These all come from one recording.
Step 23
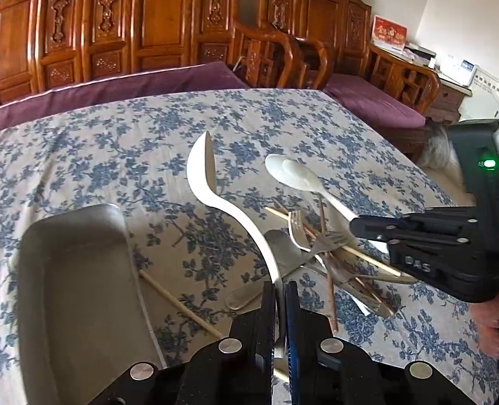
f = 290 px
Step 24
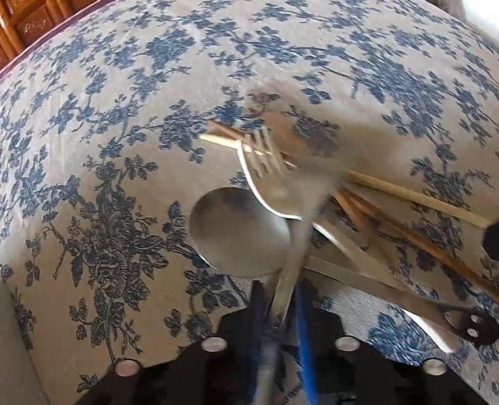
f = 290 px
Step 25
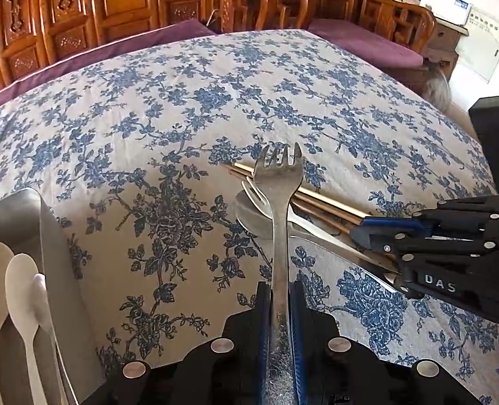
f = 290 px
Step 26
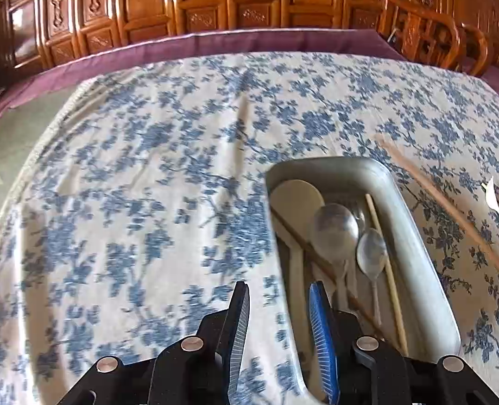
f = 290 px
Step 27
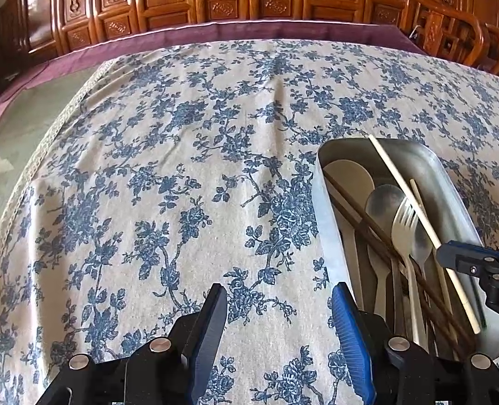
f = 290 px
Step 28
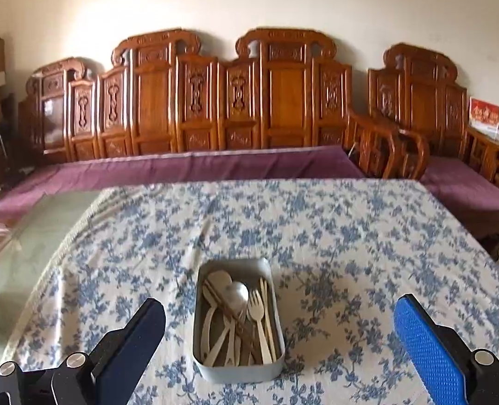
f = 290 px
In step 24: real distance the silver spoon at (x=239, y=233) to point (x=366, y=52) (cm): 19.2
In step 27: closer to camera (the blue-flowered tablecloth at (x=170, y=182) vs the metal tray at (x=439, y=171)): metal tray
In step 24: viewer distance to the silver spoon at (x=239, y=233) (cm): 13.6
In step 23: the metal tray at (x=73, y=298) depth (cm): 24.3
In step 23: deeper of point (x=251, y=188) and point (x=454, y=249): point (x=251, y=188)
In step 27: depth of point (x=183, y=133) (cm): 34.1
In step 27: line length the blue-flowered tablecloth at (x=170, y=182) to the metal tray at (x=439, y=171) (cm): 26.9
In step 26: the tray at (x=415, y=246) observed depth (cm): 20.8
